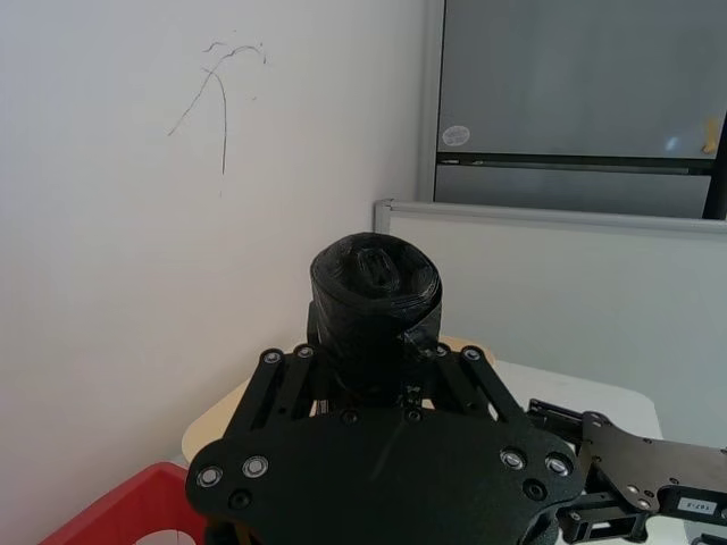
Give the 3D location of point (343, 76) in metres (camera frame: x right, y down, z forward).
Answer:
(-0.034, -0.333, 0.739)

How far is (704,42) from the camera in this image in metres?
0.891

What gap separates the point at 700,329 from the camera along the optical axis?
74.3cm

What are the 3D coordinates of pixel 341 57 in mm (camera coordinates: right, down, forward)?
(-37, -358, 723)

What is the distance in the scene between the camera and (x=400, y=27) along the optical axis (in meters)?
0.910

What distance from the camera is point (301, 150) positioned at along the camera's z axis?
66.1 cm

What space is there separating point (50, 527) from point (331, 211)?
54.6 cm

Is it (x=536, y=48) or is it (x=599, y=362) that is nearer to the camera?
(x=599, y=362)

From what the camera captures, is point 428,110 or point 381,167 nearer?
point 381,167

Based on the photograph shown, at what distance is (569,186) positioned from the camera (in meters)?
1.053

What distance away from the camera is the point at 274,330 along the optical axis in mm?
663

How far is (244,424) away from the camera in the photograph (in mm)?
123

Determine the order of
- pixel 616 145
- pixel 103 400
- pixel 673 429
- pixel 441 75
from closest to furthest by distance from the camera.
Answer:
pixel 103 400 < pixel 673 429 < pixel 616 145 < pixel 441 75

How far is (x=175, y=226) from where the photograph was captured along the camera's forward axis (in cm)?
47.2

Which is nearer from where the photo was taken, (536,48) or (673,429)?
(673,429)

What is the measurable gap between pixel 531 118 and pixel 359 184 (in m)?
0.485

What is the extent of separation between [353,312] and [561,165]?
1060mm

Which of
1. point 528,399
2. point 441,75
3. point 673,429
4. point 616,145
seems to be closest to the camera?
point 528,399

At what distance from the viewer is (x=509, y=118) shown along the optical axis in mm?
1059

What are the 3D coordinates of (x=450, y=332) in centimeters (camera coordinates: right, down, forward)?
(17.8, 11.2, 92.7)

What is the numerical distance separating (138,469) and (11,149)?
0.332 meters

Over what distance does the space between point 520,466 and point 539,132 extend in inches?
42.68

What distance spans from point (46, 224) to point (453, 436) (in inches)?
14.96
